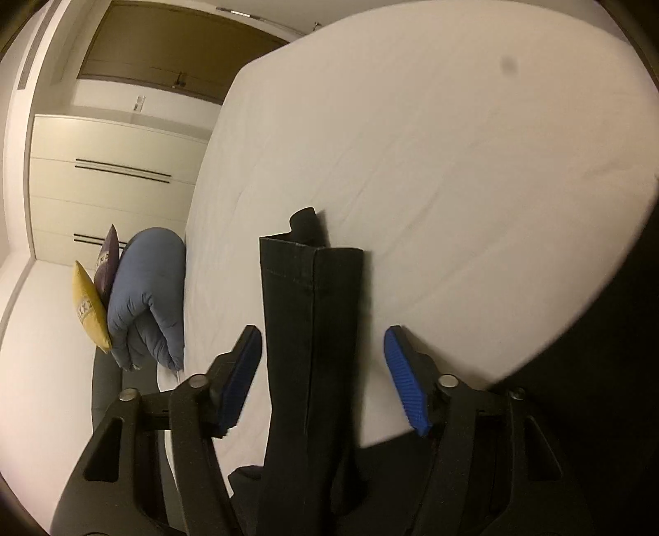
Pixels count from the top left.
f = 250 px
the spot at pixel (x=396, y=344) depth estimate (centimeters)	10.6
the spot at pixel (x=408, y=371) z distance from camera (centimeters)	9.0
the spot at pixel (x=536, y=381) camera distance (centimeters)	6.7
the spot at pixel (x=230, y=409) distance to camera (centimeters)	7.4
